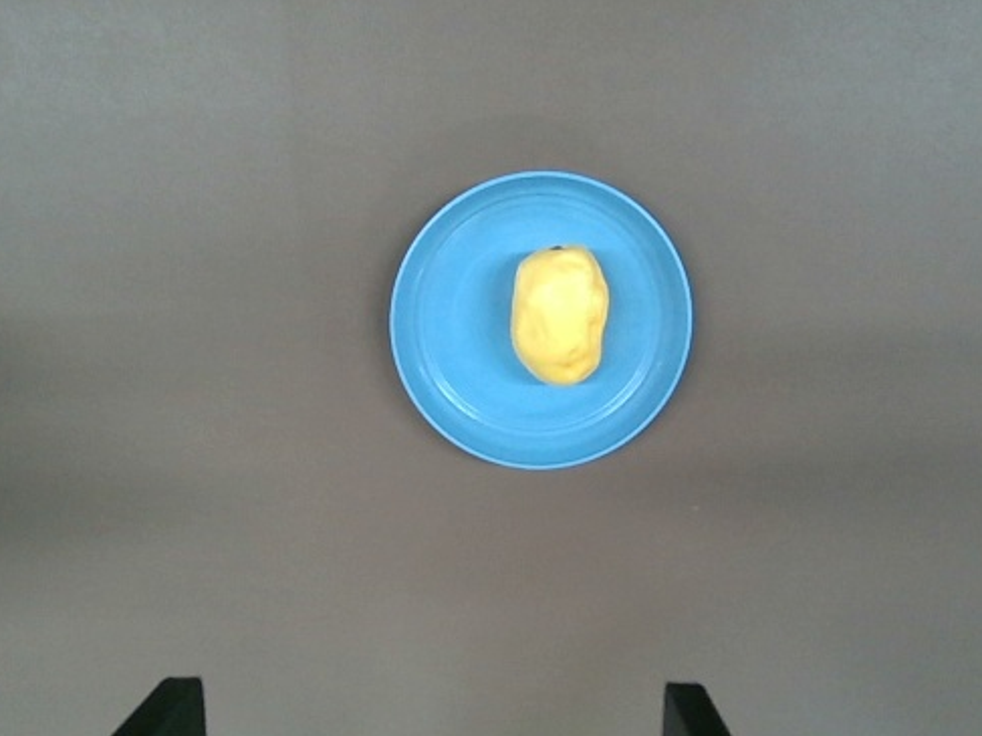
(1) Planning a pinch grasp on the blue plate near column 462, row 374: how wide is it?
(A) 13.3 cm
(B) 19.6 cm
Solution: B
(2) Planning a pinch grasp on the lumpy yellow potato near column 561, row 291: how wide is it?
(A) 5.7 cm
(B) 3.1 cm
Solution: A
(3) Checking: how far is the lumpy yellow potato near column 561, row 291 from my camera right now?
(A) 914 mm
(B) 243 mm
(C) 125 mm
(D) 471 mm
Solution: D
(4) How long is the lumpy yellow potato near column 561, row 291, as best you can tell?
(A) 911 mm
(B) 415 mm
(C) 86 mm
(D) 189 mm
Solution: C
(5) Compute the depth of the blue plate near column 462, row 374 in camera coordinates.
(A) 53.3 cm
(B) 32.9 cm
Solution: A
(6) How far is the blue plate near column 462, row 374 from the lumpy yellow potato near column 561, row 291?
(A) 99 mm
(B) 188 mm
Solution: A
